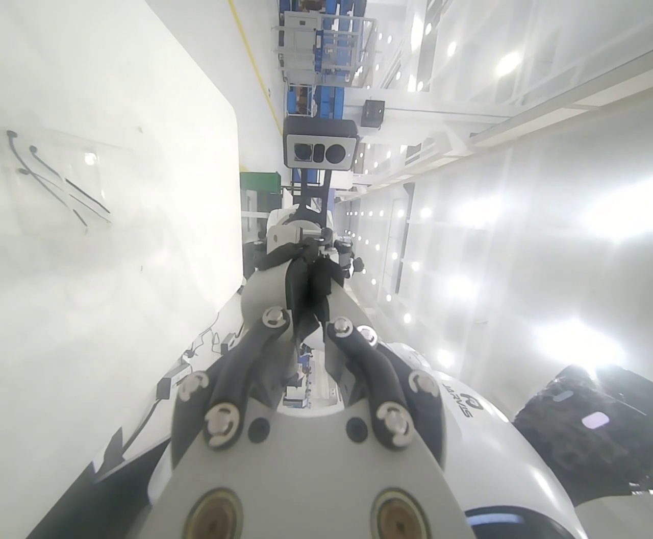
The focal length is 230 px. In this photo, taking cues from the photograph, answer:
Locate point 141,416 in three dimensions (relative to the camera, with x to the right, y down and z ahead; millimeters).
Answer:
(-968, 830, 1275)

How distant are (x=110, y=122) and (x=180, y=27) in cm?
188.3

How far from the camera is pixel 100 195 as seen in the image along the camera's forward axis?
28.3 cm

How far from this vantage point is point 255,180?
8.831ft

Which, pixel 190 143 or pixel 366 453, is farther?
pixel 190 143

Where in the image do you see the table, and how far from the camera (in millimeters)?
(128,266), 329 millimeters

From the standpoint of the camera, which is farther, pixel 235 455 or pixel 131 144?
pixel 131 144

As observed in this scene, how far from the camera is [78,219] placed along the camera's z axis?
25.5cm

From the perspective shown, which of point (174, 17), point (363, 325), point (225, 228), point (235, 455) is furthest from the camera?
point (174, 17)

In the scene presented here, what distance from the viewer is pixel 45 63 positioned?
0.220 m

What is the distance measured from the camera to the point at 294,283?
0.382 ft

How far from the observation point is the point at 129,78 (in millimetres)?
320

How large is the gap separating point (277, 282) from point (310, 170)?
0.167 m

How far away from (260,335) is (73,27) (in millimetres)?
403

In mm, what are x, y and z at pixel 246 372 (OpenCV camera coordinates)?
(-22, 33, 73)

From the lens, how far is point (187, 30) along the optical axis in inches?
60.24

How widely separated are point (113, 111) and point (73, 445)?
409 mm

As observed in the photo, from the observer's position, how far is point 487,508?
0.944ft
